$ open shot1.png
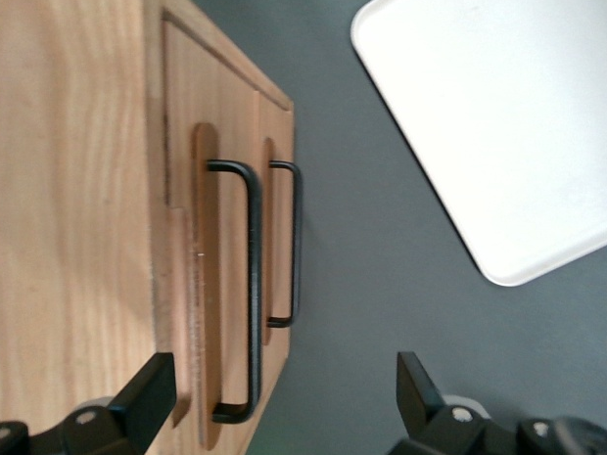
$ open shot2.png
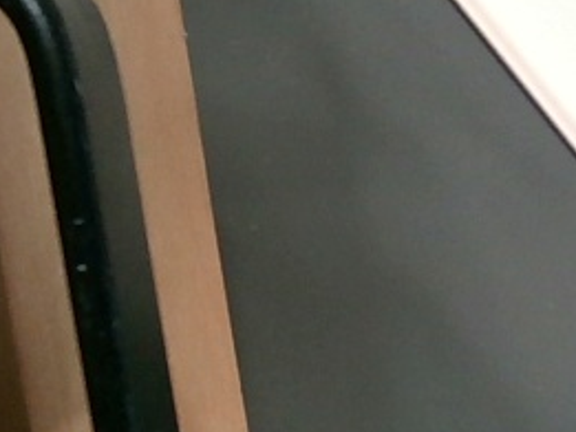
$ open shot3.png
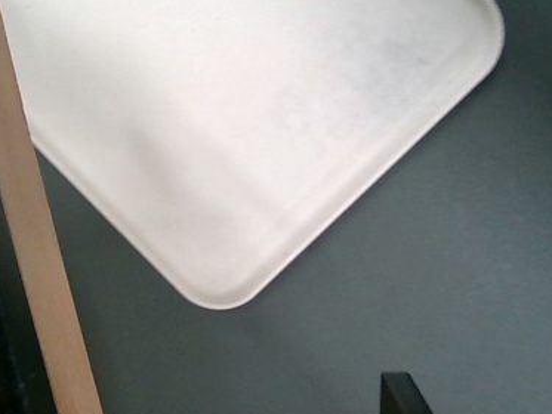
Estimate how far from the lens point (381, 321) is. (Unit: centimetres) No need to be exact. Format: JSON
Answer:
{"answer_cm": 39}
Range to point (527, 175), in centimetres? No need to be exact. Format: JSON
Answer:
{"answer_cm": 37}
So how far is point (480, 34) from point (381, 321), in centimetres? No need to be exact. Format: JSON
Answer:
{"answer_cm": 20}
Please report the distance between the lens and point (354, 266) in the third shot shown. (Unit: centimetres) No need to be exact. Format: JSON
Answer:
{"answer_cm": 39}
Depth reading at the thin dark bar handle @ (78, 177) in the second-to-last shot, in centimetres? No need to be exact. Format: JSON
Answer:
{"answer_cm": 12}
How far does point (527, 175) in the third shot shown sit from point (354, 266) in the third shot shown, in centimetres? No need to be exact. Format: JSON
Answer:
{"answer_cm": 13}
